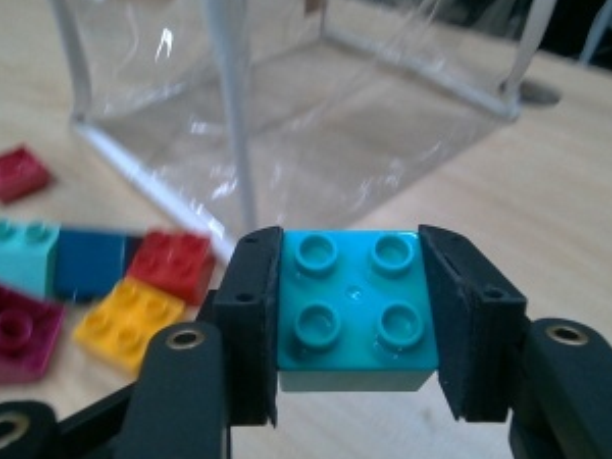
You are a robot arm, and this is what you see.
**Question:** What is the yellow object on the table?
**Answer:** It is a yellow toy building brick.

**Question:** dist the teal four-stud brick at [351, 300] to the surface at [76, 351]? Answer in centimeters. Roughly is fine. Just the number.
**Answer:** 15

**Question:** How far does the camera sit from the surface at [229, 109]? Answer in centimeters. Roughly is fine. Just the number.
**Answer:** 17

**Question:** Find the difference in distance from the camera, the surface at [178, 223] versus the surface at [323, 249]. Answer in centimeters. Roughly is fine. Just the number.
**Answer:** 15

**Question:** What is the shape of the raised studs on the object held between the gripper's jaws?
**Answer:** The raised studs are round, like short cylinders.

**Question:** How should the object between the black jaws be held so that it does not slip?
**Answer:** Grip it firmly by opposite sides.

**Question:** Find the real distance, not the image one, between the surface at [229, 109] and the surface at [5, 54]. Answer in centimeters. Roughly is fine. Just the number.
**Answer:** 34

